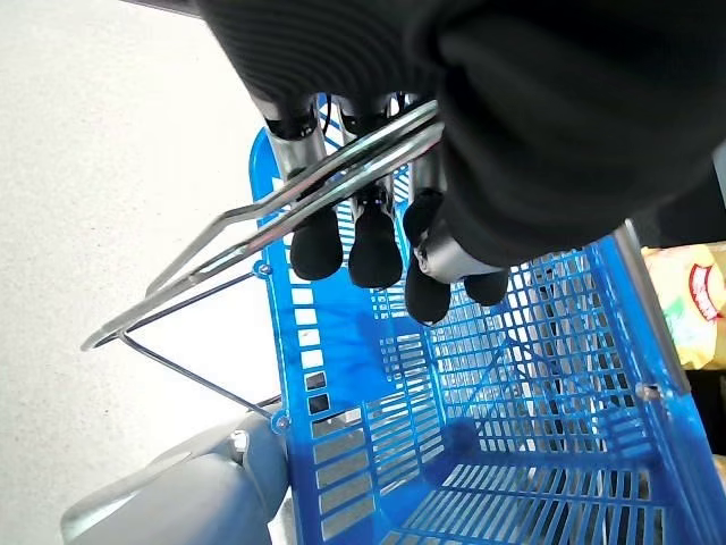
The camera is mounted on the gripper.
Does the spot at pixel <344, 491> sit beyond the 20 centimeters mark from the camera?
Yes

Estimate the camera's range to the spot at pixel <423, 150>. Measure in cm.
Approx. 10.0 centimeters

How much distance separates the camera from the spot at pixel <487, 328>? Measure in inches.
Approx. 17.5 inches

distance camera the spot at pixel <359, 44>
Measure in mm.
Approx. 67 millimeters

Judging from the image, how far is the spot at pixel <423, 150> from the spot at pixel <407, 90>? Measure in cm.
Approx. 2.2 centimeters

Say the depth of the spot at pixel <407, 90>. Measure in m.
Approx. 0.079 meters

